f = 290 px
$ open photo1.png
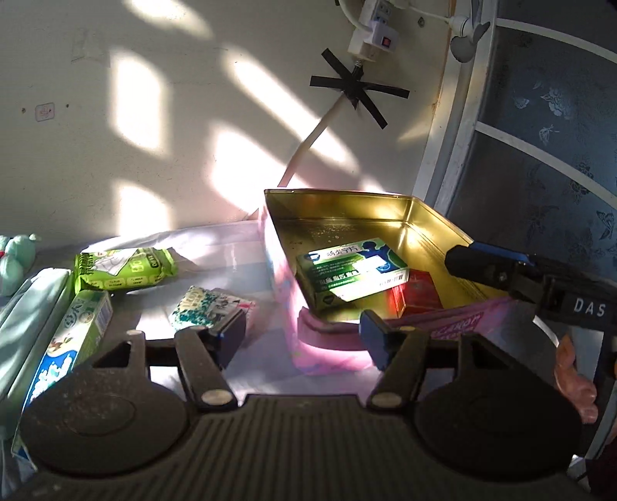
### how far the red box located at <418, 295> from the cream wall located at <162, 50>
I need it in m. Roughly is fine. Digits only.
0.47

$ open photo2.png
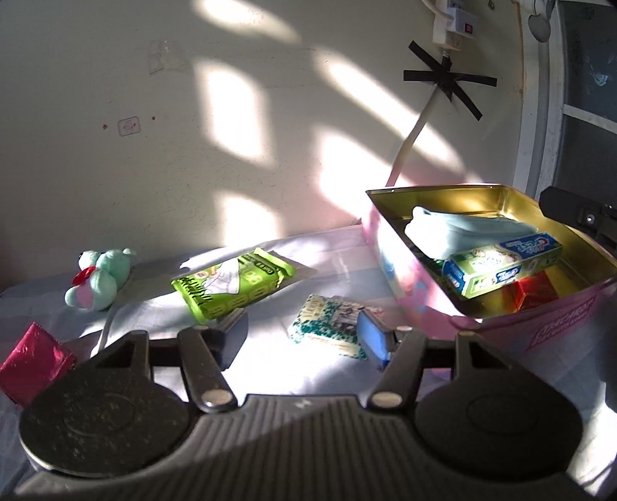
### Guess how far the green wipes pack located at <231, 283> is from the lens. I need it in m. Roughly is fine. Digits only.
0.32

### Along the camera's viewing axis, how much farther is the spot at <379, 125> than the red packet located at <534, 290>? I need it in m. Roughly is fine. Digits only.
0.16

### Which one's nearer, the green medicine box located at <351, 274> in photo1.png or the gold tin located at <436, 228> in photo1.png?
green medicine box

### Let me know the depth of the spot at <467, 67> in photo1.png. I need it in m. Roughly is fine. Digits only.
0.48

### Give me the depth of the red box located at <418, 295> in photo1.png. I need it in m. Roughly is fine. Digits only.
0.33

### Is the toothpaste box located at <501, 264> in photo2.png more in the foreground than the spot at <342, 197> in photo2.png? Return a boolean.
True

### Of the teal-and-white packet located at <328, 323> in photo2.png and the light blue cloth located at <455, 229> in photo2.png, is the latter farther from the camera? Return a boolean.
True

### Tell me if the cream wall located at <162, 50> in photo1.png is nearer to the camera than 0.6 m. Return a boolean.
True

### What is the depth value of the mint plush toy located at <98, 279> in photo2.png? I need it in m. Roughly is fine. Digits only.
0.29

